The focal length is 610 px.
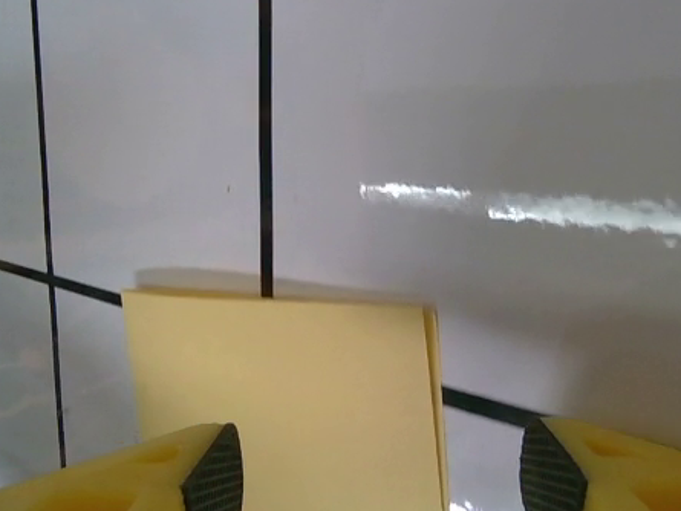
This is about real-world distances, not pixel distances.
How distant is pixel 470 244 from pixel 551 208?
0.051ft

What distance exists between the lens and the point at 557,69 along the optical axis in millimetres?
90

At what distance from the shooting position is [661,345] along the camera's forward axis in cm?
8.7

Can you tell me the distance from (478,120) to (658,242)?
3.4cm

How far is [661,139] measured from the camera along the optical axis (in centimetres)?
8.3

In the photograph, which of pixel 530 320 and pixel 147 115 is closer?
pixel 530 320

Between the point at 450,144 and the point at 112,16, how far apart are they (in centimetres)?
10.7

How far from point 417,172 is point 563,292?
0.109ft

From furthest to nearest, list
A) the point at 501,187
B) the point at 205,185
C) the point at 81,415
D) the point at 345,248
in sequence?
the point at 81,415, the point at 205,185, the point at 345,248, the point at 501,187

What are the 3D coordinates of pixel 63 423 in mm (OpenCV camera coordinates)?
(-93, 56, 209)

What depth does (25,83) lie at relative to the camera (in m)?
0.194

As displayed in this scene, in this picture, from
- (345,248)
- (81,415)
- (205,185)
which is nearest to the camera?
(345,248)

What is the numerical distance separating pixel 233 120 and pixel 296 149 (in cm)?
2.0

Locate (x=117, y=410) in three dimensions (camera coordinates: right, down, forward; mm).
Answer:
(-67, 46, 186)

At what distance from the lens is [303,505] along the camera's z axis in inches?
5.51

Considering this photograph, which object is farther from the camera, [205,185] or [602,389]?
[205,185]

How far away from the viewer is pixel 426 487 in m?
0.118

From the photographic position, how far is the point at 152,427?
175 millimetres

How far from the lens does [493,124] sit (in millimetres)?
98

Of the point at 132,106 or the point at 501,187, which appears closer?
the point at 501,187

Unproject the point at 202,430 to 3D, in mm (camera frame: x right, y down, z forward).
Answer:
(-19, 25, 88)

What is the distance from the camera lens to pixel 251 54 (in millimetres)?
130

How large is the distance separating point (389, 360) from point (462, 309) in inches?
0.79
